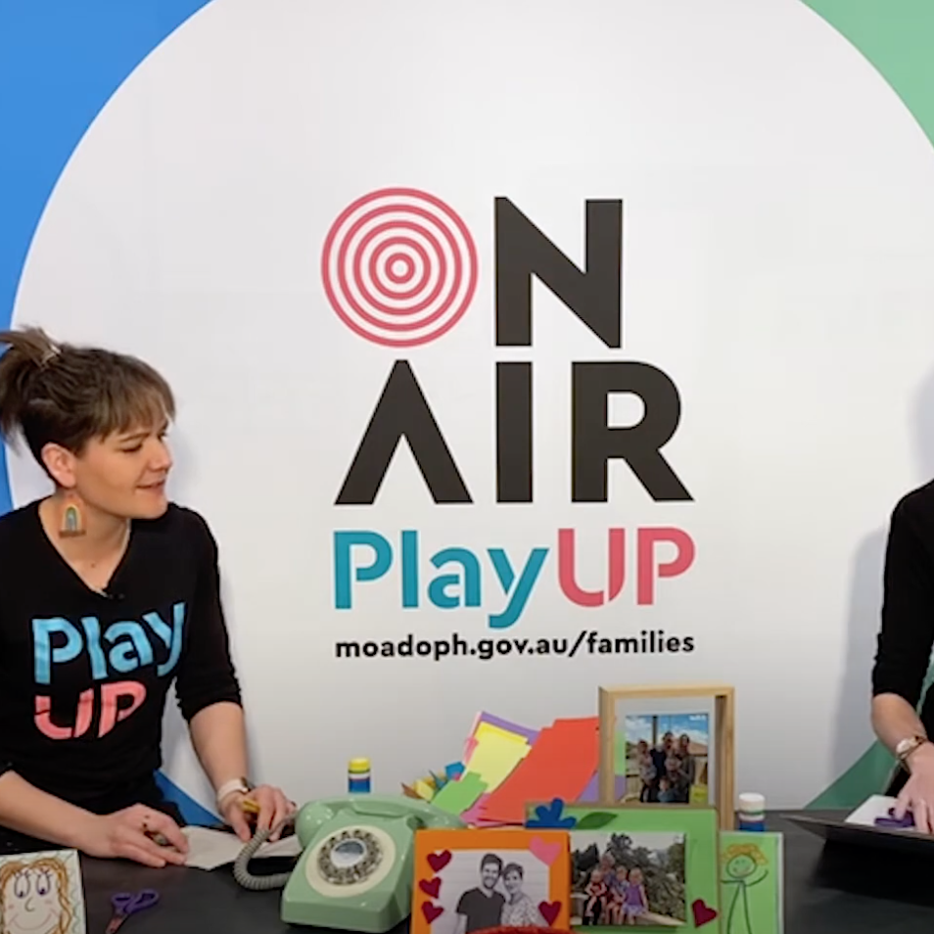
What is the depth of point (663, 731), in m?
1.68
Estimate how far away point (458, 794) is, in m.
1.89
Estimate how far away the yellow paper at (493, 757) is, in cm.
198.8
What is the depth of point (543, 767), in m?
1.94
